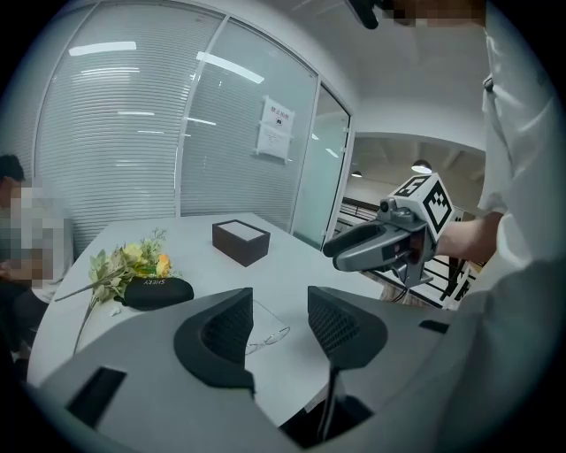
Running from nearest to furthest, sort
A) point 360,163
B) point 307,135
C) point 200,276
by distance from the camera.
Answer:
1. point 200,276
2. point 307,135
3. point 360,163

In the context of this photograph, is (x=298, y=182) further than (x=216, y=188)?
Yes

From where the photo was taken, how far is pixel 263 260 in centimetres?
49.4

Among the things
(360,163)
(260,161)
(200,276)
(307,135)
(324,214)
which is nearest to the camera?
(200,276)

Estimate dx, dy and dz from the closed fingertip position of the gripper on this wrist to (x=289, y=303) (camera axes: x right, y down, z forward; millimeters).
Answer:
(11, 157, 214)

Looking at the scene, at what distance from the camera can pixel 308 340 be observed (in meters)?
0.227

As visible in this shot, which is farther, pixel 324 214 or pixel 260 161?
pixel 324 214

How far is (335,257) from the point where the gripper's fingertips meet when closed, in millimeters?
72

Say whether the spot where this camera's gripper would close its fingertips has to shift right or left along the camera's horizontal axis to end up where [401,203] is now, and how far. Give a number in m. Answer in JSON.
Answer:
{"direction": "right", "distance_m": 0.167}

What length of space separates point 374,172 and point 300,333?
180.70 inches

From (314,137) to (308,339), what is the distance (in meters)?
1.800

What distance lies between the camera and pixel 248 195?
108.3 cm

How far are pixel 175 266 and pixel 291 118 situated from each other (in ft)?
4.593

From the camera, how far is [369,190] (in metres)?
3.654

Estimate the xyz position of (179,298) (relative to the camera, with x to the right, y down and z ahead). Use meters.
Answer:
(-0.217, 0.157, 0.217)

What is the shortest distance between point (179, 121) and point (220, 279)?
924 mm

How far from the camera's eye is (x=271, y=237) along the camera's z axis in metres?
0.712

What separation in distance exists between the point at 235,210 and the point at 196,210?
30.1 cm

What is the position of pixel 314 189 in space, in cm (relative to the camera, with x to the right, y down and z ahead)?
(43.6, -46.9, 176.5)

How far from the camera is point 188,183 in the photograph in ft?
2.456

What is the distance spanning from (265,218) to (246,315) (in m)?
1.218

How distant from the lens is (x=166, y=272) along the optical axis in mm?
242

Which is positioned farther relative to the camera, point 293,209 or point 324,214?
point 324,214

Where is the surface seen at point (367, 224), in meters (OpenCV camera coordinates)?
(0.142, 0.001, 0.202)

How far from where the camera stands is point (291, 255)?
56.8 cm

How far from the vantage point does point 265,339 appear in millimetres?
219

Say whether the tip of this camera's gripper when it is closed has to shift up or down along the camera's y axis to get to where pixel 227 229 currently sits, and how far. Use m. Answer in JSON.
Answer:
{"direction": "up", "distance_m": 0.031}
